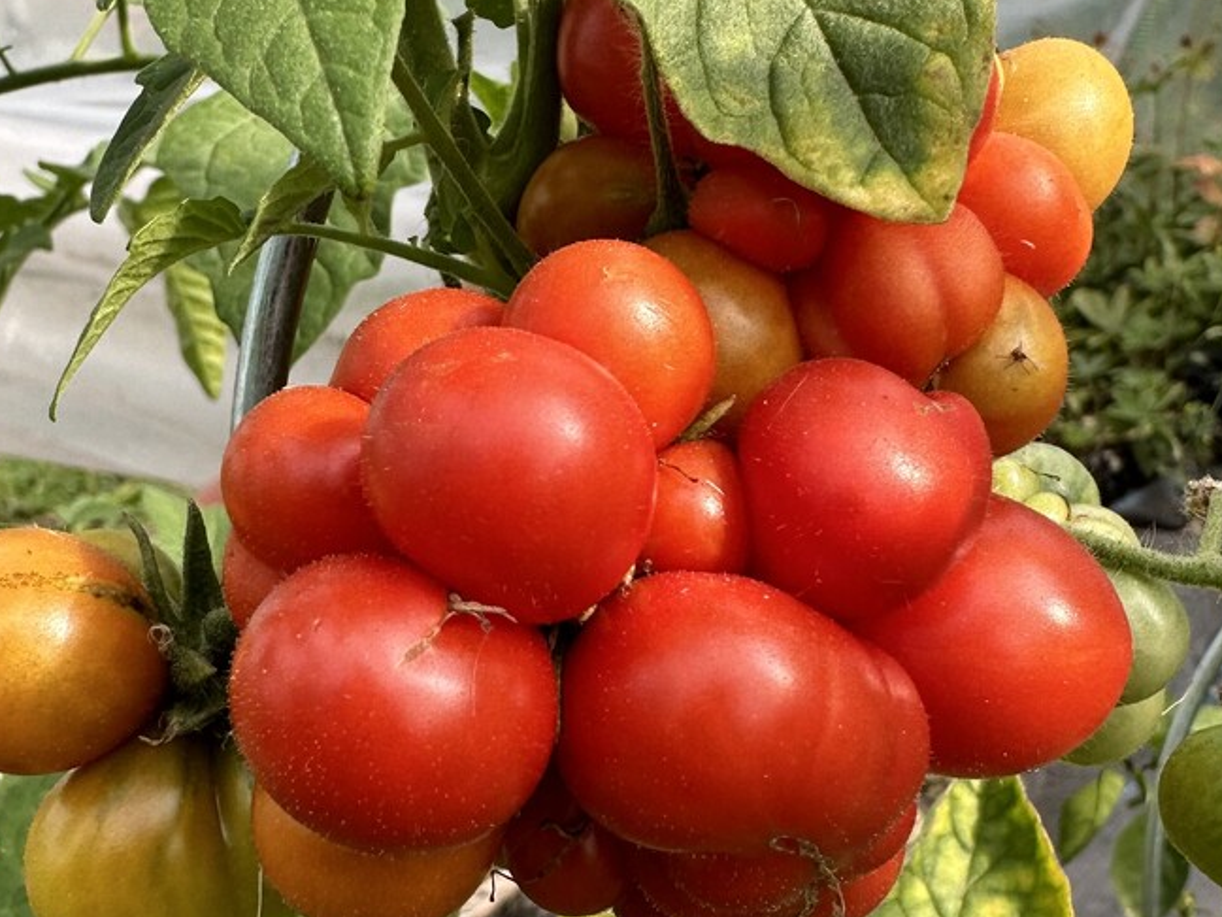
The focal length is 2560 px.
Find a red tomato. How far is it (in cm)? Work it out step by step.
Pixel: (736, 721)
Endpoints: (562, 678), (924, 765)
Span in the image = √((924 - 562)² + (765 - 678)²) = 372 px
Real span ≈ 4.7 cm
Depth = focal length × real span / span in the image = 2560 × 4.7 / 372 = 32.3 cm
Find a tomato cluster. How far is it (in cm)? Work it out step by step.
Pixel: (664, 553)
Endpoints: (259, 842), (1113, 104)
Span in the image = √((1113 - 259)² + (842 - 104)²) = 1129 px
Real span ≈ 14.6 cm
Depth = focal length × real span / span in the image = 2560 × 14.6 / 1129 = 33.1 cm
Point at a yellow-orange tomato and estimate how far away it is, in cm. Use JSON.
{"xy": [31, 651], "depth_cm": 39.0}
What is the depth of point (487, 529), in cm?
31.3
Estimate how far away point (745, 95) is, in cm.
31.8
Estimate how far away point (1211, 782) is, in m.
0.507
